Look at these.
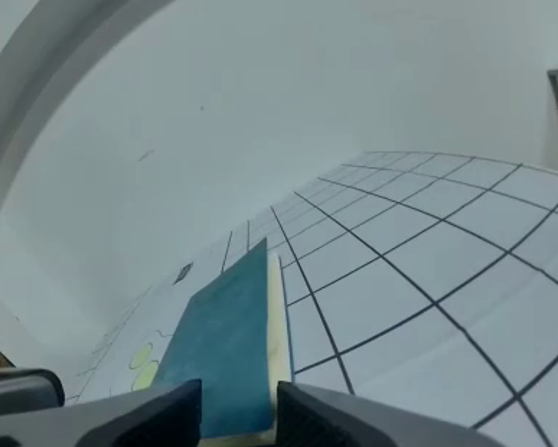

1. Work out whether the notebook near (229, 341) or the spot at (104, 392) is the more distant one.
spot at (104, 392)
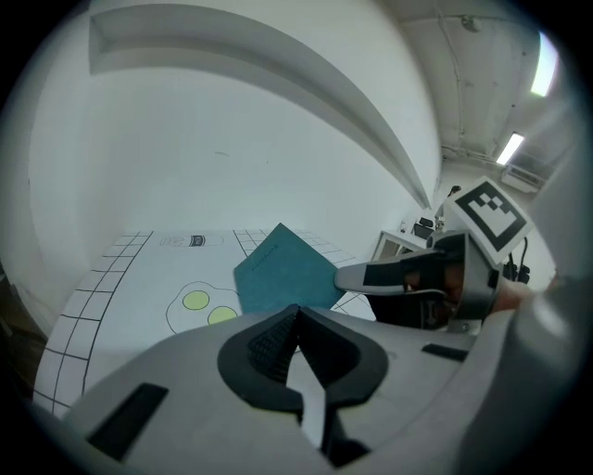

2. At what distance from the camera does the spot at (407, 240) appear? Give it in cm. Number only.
123.2
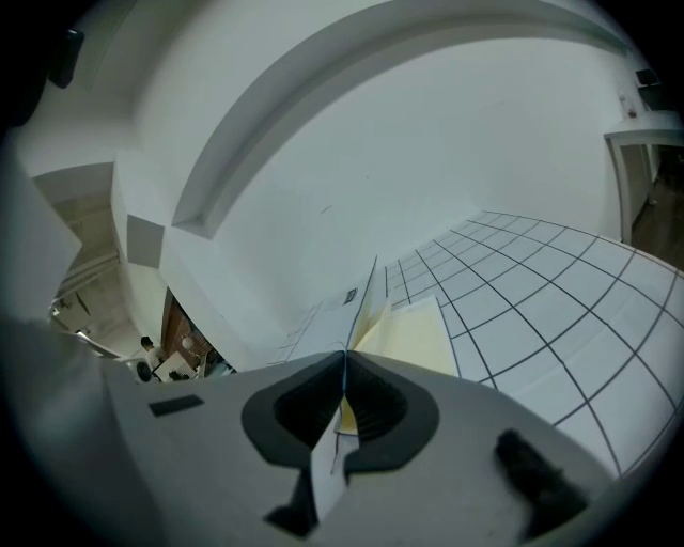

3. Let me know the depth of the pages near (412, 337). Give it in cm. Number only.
22.5
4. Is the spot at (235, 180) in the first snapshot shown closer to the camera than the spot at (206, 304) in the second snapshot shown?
No
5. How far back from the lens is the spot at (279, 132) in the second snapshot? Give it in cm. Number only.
48.5
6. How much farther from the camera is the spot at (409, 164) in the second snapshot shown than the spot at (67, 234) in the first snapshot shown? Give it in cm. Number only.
59.0
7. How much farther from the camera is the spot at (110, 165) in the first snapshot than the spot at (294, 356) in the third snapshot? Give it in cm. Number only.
6.9
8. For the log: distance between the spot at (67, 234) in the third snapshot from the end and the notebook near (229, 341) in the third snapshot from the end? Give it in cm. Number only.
69.7
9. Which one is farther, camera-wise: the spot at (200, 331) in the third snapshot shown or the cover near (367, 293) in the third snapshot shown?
spot at (200, 331) in the third snapshot shown
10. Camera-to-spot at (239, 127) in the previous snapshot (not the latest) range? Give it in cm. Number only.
40.1
